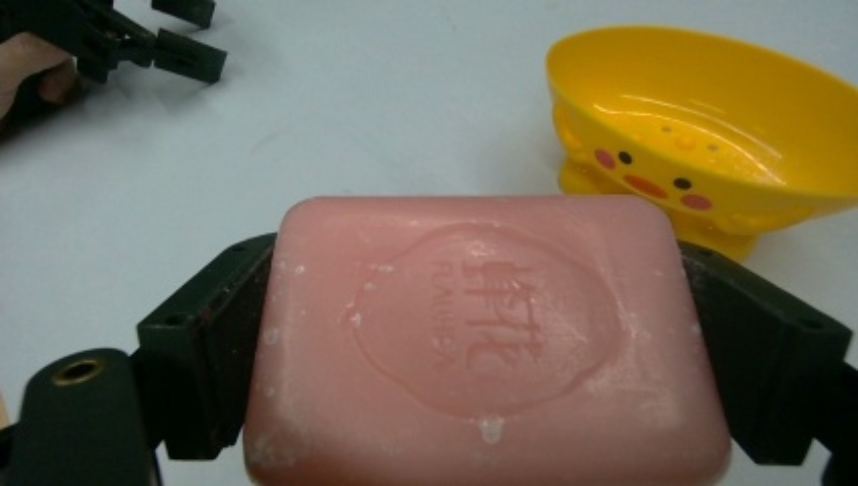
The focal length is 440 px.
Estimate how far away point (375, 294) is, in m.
0.074
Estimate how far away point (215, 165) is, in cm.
25.5
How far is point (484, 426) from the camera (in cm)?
6.3
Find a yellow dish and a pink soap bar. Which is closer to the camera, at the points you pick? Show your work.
Yellow dish: at (705, 126), depth ≈ 18.9 cm
Pink soap bar: at (480, 355), depth ≈ 6.8 cm
Compare the depths: 6.8 < 18.9
Closer: pink soap bar
